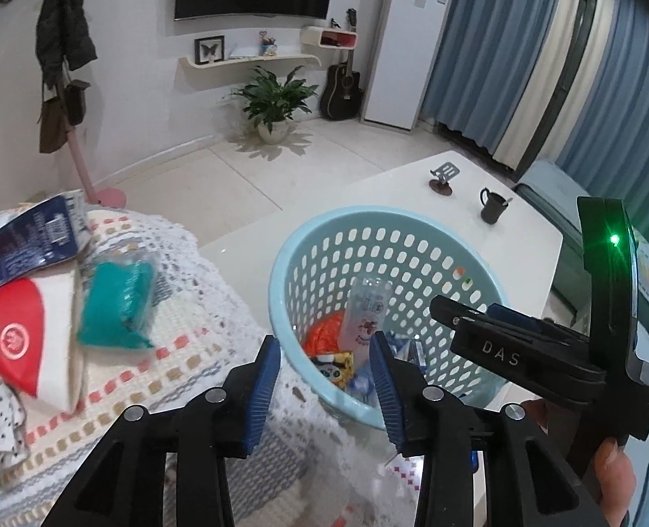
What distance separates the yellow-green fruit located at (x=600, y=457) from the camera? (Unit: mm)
The camera can't see the yellow-green fruit from here.

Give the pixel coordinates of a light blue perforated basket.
(x=321, y=244)

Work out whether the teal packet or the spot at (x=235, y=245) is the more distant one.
the spot at (x=235, y=245)

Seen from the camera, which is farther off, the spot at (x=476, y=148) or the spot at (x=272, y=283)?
the spot at (x=476, y=148)

